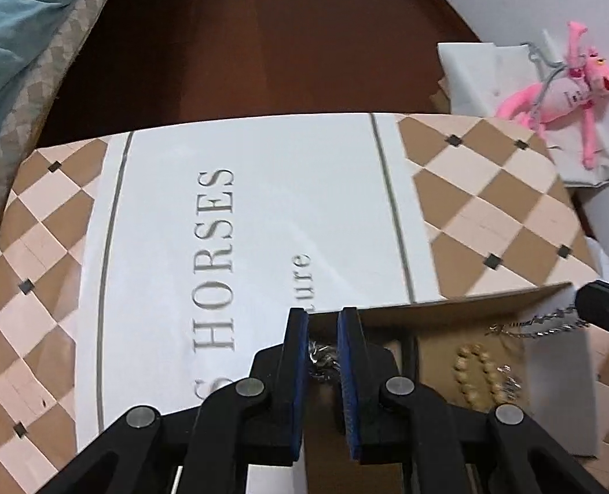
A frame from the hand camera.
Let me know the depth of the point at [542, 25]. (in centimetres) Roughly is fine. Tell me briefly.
About 66 cm from the camera.
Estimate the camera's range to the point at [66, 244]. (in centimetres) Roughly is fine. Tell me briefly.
Looks like 25 cm.
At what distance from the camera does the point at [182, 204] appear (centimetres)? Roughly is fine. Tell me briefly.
Maybe 27 cm.
